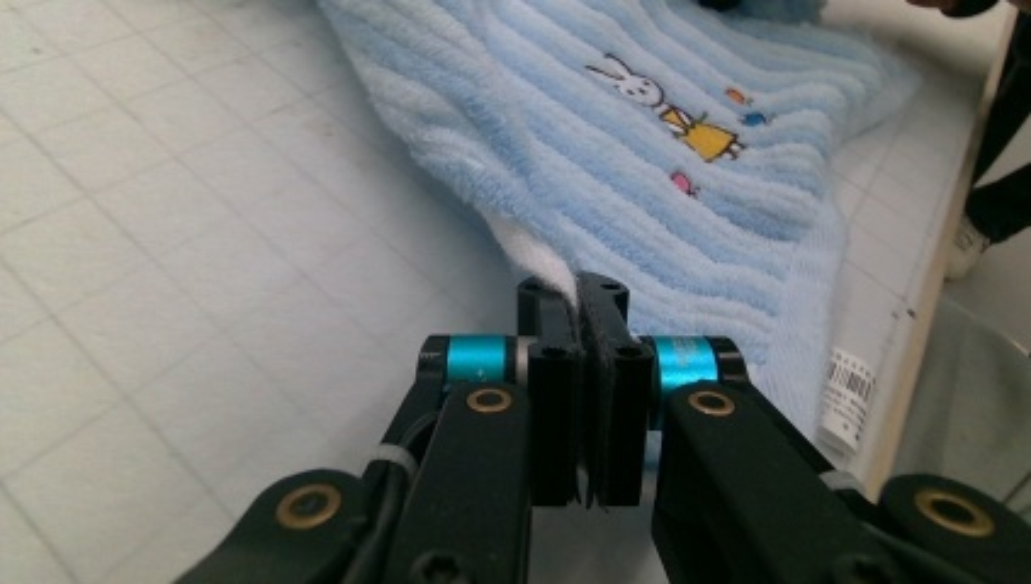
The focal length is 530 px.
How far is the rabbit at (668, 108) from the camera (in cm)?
18.8
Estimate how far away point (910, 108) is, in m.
0.23
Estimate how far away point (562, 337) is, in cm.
8.2
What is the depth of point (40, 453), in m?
0.09
